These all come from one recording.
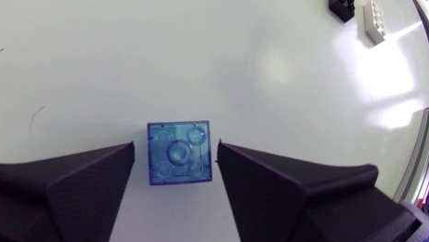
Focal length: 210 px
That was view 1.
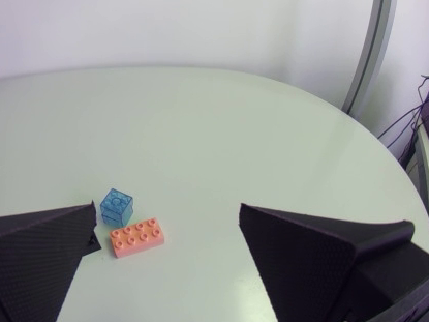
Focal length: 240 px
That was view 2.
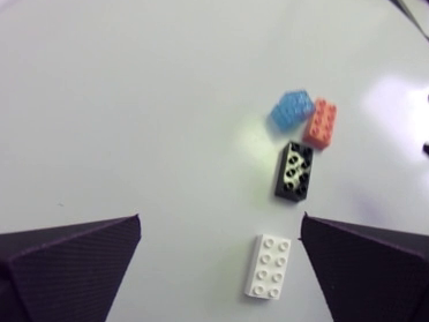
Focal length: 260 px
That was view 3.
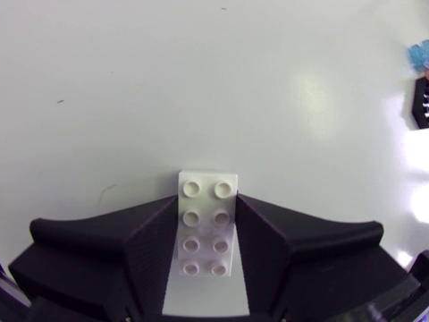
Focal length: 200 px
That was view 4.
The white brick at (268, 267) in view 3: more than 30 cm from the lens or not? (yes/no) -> No.
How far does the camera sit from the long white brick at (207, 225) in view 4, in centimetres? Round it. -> Approx. 11 cm.
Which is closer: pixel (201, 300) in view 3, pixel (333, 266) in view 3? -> Pixel (333, 266) in view 3.
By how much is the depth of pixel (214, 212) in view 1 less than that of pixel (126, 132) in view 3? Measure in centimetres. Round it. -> 14 cm.
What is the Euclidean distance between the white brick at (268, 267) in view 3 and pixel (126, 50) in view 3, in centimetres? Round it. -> Approx. 32 cm.
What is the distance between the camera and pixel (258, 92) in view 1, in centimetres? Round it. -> Approx. 16 cm.
